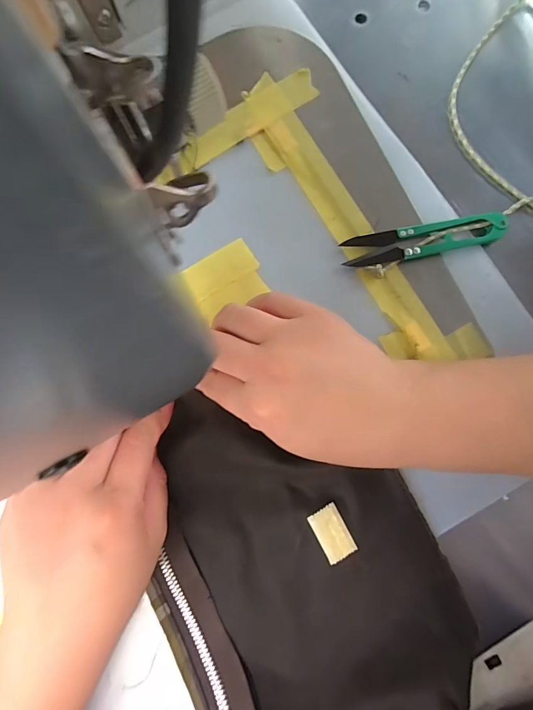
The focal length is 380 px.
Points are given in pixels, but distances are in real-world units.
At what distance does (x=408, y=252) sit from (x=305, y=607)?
225 mm

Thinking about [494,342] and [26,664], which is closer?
[26,664]

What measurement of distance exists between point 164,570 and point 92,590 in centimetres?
5.7

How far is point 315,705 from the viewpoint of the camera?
0.684 feet

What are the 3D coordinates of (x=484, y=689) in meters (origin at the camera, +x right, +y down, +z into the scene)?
(0.131, 0.201, 0.227)

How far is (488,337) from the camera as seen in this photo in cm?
24.6

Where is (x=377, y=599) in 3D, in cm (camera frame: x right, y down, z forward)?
(6.4, 14.1, 21.7)

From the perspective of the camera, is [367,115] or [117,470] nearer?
[117,470]

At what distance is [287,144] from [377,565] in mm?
277

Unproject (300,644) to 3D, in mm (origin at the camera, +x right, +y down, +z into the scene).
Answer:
(19, 166, 216)

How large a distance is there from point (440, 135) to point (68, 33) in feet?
0.84

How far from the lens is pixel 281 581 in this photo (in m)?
0.22

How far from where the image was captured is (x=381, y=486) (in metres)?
0.23

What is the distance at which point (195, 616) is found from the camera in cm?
22.2

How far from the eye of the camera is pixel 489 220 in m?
0.25

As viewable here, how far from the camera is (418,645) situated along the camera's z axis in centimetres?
20.8

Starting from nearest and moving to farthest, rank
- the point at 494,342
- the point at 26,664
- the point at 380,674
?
the point at 26,664, the point at 380,674, the point at 494,342

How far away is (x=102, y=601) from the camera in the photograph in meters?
0.18

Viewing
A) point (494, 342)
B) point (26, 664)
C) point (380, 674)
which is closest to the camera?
point (26, 664)

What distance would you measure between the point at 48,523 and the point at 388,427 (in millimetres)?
168

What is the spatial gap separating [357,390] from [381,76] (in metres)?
0.24

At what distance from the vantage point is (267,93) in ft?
0.88
